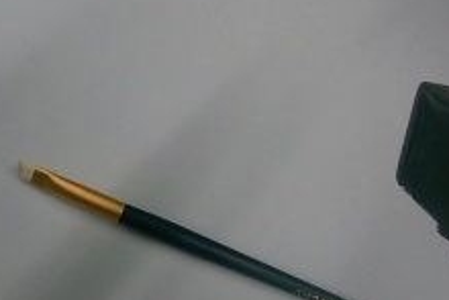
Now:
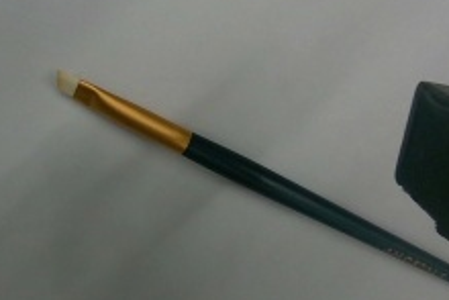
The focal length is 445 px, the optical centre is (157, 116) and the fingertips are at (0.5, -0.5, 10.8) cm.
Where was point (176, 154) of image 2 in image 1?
[114, 221]
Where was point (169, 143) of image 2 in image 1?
[107, 212]
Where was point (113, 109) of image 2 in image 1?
[62, 188]
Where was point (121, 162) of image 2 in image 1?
[70, 234]
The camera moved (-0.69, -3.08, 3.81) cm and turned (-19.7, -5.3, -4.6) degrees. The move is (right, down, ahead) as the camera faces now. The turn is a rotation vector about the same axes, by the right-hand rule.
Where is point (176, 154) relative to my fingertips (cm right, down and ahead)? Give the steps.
Match in image 1: (114, 221)
Lens distortion: small
With the camera's turn undone = (114, 221) rotated by (19.7, 5.3, 4.6) degrees = (154, 64)
Shift in y = 64 − 154 = -90 px
Pixels from centre = 64 − 116 = -52 px
Depth = (focal length × move down − pixels from centre × move ahead) ÷ shift = (445 × (-3.08) − (-52) × 3.81) ÷ (-90) = (-1370.6 − (-198.12)) ÷ (-90) = -1172.48 ÷ (-90) = 13.0 cm
Right of the camera = (x − centre x) × depth ÷ focal length = (176 − 157) × 13.0 ÷ 445 = 0.6 cm
Down from the camera = (y − centre y) × depth ÷ focal length = (154 − 116) × 13.0 ÷ 445 = 1.1 cm
From the fingertips = (right, down, depth) − fingertips = (0.6, 1.1, 13.0) − (0.5, -0.5, 10.8) = (0.1, 1.6, 2.2) cm
Between the fingers? no
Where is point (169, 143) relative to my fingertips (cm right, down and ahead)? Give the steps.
Match in image 1: (107, 212)
Lens distortion: small
With the camera's turn undone = (107, 212) rotated by (19.7, 5.3, 4.6) degrees = (148, 55)
Shift in y = 55 − 143 = -88 px
Pixels from centre = 55 − 116 = -61 px
Depth = (focal length × move down − pixels from centre × move ahead) ÷ shift = (445 × (-3.08) − (-61) × 3.81) ÷ (-88) = (-1370.6 − (-232.41)) ÷ (-88) = -1138.19 ÷ (-88) = 12.9 cm
Right of the camera = (x − centre x) × depth ÷ focal length = (169 − 157) × 12.9 ÷ 445 = 0.3 cm
Down from the camera = (y − centre y) × depth ÷ focal length = (143 − 116) × 12.9 ÷ 445 = 0.8 cm
From the fingertips = (right, down, depth) − fingertips = (0.3, 0.8, 12.9) − (0.5, -0.5, 10.8) = (-0.2, 1.3, 2.1) cm
Between the fingers? no
